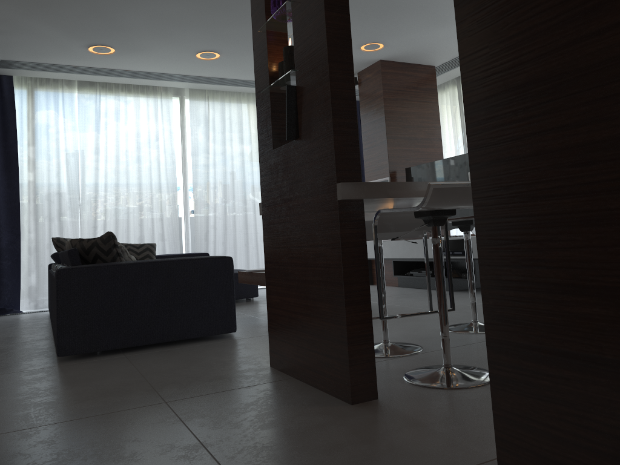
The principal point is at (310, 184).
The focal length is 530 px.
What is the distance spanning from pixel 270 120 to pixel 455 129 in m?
5.15

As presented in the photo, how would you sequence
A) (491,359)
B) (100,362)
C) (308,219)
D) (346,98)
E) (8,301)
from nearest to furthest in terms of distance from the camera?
(491,359)
(346,98)
(308,219)
(100,362)
(8,301)

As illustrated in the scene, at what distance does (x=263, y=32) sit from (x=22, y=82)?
15.0 ft

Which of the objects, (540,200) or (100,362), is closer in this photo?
(540,200)

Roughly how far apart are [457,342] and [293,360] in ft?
3.17

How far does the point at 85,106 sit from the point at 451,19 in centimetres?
418

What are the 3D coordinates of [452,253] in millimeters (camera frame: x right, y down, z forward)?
(1324, 643, 4966)

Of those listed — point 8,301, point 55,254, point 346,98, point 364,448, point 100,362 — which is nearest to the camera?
point 364,448

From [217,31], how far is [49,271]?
2630mm

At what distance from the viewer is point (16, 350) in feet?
10.9

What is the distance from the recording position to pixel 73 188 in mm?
6077

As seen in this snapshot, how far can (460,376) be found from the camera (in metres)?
2.02

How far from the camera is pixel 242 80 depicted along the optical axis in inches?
256

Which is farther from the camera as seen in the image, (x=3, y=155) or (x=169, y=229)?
(x=169, y=229)

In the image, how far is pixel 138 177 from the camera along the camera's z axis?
6.37m

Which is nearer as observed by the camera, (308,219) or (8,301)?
(308,219)

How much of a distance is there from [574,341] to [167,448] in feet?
3.72

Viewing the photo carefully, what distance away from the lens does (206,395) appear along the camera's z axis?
2.06m

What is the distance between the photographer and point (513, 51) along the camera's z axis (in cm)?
119

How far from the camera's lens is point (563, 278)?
1.08 meters

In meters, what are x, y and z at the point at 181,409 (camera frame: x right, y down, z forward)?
(-0.45, 0.79, 1.89)

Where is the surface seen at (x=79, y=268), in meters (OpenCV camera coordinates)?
(-1.27, 0.46, 2.95)

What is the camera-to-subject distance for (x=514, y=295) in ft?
3.91
